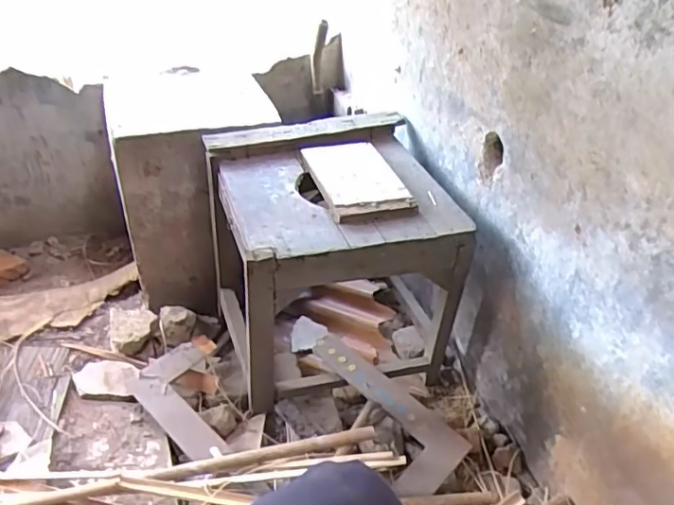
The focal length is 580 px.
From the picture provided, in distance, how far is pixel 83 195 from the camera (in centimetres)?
152.8

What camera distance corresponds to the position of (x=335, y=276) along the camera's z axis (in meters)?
1.027

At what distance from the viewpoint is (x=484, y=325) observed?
120.6cm

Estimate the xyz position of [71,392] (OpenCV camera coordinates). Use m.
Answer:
(-0.545, 0.289, 1.193)

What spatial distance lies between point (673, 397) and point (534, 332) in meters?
0.291

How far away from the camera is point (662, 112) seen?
2.340 feet

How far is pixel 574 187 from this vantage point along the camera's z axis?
2.853 ft

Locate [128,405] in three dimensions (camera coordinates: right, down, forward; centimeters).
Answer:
(-42.0, 30.8, 116.9)

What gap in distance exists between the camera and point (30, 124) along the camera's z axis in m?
1.416

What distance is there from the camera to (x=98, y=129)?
4.783 feet

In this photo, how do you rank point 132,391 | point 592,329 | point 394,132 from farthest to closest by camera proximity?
point 394,132, point 132,391, point 592,329

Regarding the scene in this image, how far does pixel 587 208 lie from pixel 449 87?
1.353ft

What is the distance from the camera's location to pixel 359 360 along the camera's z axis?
1.266 m

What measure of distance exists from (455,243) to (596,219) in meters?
0.236

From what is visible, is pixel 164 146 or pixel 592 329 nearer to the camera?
pixel 592 329

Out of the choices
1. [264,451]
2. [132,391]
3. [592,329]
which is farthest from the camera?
[132,391]

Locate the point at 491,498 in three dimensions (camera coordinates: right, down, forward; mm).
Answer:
(271, 432, 1018)

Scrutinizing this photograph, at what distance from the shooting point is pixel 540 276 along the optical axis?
98.4 centimetres

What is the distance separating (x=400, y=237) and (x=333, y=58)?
2.605 ft

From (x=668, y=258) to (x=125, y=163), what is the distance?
101.5 centimetres

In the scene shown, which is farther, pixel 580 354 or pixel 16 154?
pixel 16 154

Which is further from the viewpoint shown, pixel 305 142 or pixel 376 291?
pixel 376 291

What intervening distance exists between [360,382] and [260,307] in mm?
288
